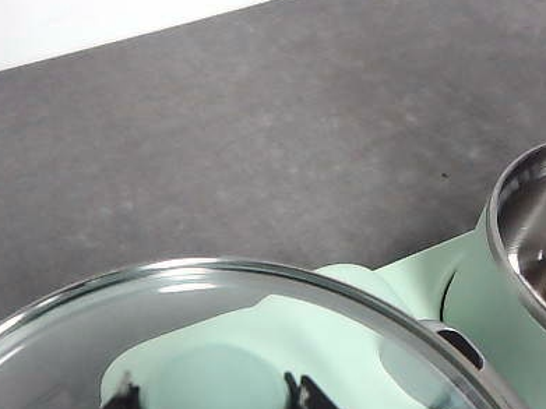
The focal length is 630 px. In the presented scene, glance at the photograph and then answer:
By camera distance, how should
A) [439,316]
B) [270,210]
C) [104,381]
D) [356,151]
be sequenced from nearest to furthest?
[104,381] → [439,316] → [270,210] → [356,151]

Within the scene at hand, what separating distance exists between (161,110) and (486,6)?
0.38 metres

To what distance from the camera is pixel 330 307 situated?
18.2 cm

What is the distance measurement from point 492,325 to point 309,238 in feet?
0.61

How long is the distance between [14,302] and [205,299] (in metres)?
0.28

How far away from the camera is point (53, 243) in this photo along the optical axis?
454 mm

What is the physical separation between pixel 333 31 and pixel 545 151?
0.36m

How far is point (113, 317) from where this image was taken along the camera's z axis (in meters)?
0.17

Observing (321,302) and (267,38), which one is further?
(267,38)

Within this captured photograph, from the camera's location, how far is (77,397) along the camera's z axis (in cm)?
16.4

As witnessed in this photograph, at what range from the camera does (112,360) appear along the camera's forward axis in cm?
17.0

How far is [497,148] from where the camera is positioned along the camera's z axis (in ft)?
1.85

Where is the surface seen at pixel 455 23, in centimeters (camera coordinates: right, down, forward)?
(18.6, -18.5, 69.0)

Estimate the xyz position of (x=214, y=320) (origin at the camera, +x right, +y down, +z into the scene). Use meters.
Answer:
(-0.017, 0.034, 0.182)

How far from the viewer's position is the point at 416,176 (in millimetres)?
533

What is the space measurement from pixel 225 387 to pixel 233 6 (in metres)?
0.61

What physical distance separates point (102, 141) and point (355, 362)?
1.335ft

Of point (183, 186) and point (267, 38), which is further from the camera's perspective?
point (267, 38)

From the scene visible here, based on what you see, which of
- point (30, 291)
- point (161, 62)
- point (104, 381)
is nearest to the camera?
point (104, 381)

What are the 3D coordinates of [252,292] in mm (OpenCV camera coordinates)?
(-6, 26, 187)

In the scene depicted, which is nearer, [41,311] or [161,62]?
[41,311]

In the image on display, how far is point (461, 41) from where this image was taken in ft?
2.19

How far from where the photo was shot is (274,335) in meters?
0.18
